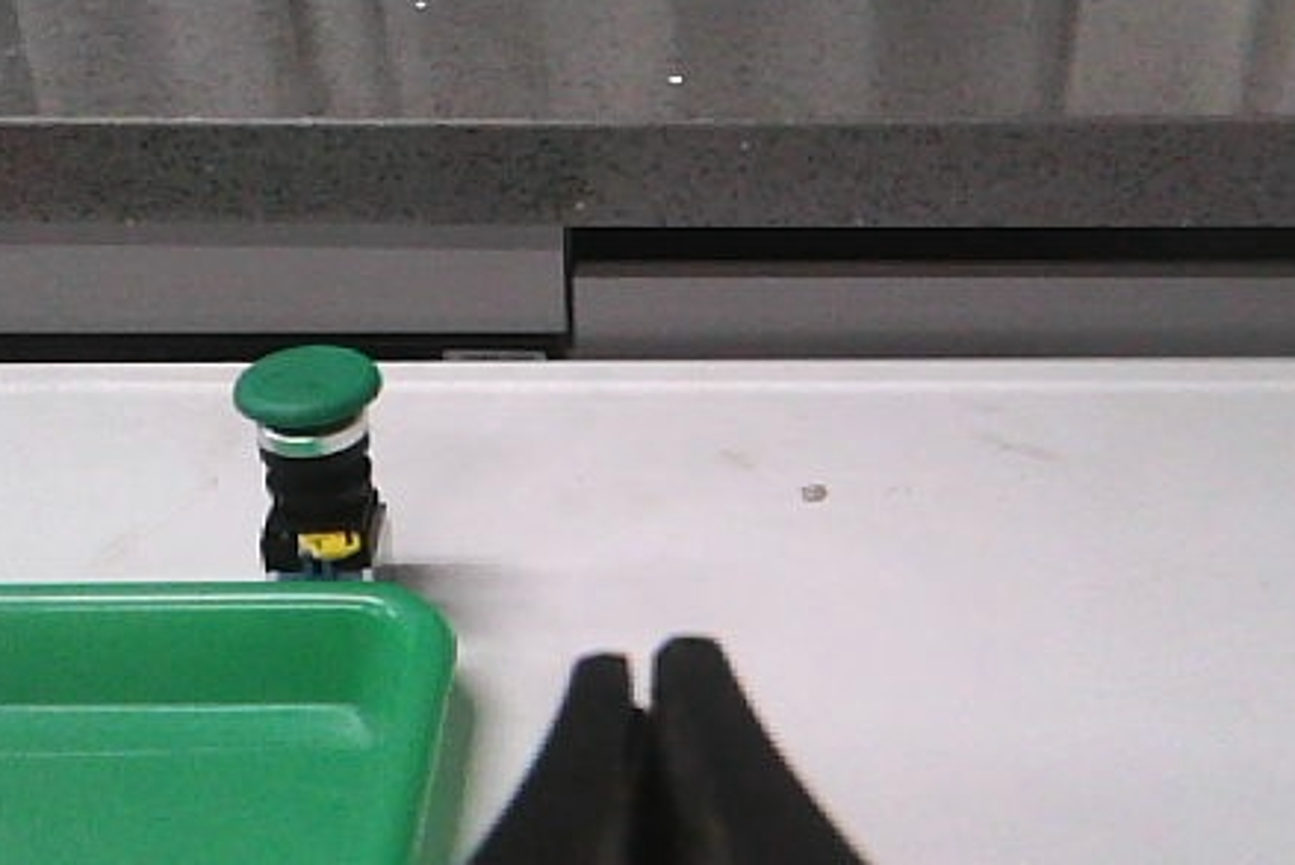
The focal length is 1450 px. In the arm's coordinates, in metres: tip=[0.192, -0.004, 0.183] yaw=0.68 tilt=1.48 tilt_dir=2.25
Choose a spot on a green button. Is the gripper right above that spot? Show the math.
Green button: pixel (299, 391)
Spot straight below the gripper: below the image
Gap right in the image ≈ -0.094 m
Gap up in the image ≈ 0.247 m
Image right, in the arm's axes = (cos(yaw), sin(yaw)) = (cos(0.68), sin(0.68)) = (0.778, 0.629)
Image up, in the arm's axes = (-sin(yaw), cos(yaw)) = (-0.629, 0.778)
Move = gap right * image right + gap up * image up = -0.094 * (0.778, 0.629) + 0.247 * (-0.629, 0.778) = (-0.228, 0.133) m
Target = tip + move = (0.192, -0.004) + (-0.228, 0.133) = (-0.036, 0.129) m
Length of the move = sqrt((-0.228)^2 + 0.133^2) = 0.264 m
Lined up (within 0.02 m)? 0.264 >= 0.02, so no
